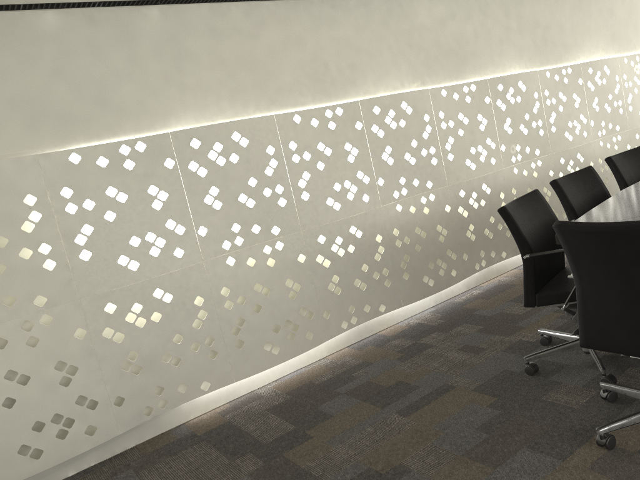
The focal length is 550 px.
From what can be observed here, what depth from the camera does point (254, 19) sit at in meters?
3.00

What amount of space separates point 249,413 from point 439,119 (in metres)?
2.23

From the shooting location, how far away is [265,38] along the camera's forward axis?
9.97 feet

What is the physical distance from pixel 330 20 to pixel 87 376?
234 centimetres

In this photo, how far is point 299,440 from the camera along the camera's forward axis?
2328 mm

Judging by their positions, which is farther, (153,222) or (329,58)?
(329,58)

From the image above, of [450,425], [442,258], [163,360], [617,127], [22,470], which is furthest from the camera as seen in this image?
[617,127]

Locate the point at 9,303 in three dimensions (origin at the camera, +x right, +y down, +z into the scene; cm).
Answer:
(-132, 27, 236)

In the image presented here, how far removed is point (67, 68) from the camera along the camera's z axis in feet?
8.16

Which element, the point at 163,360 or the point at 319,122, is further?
the point at 319,122

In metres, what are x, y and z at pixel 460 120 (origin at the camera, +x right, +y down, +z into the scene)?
(0.96, -0.82, 3.80)

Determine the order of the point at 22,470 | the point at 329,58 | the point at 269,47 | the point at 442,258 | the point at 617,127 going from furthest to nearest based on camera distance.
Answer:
the point at 617,127, the point at 442,258, the point at 329,58, the point at 269,47, the point at 22,470

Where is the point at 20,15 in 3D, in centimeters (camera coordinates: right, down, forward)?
(-129, -97, 239)

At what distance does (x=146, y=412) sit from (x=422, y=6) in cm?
300

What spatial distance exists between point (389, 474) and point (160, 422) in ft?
4.19

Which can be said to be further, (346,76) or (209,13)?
(346,76)

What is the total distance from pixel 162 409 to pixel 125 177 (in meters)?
1.12

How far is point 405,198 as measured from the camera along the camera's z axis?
354 centimetres

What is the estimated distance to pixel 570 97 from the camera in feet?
14.8

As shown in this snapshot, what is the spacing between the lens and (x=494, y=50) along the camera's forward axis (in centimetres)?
407

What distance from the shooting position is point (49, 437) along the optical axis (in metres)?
2.37

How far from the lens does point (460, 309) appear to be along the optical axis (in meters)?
3.52

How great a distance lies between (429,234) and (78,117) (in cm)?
219
